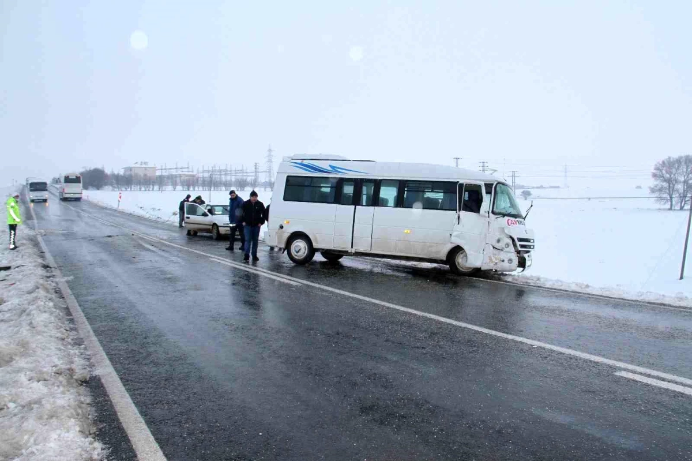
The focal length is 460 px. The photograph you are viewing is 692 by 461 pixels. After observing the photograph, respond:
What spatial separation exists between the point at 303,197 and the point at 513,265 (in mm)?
5881

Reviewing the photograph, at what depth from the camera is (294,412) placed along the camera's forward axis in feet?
13.0

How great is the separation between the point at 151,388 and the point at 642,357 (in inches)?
214

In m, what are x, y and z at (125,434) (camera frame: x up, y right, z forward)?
(-1.59, -1.72, 3.59)

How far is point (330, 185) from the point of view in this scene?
1275 cm

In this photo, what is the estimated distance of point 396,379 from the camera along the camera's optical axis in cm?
468

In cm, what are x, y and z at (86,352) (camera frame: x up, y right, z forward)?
(-144, -306, 543)

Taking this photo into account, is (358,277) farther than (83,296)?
Yes

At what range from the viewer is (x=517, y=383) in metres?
4.60

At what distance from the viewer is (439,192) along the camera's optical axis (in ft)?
38.2

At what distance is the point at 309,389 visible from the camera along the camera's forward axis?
4453mm

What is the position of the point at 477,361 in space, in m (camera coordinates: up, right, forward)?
(-1.48, 1.49, 5.23)

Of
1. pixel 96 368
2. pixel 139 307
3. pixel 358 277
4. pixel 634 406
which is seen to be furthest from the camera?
pixel 358 277

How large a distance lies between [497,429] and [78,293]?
803cm

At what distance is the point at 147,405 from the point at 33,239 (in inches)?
691

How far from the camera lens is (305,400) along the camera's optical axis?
4195 millimetres

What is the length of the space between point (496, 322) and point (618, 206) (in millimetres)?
69475

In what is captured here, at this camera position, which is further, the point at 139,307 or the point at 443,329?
the point at 139,307

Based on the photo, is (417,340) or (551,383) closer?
(551,383)

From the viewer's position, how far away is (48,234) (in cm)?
2052

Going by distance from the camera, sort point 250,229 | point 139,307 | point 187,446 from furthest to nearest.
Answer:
point 250,229 > point 139,307 > point 187,446

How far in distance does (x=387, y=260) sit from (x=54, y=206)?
145ft

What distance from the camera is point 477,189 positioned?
11.2 m
